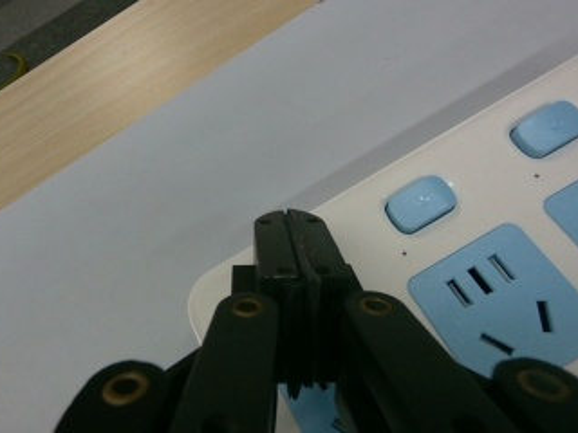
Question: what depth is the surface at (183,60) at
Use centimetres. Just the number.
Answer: 21.2

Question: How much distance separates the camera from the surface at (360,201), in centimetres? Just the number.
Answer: 11.7

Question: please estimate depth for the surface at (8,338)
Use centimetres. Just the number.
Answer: 14.6

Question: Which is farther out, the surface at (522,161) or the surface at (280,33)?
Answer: surface at (280,33)

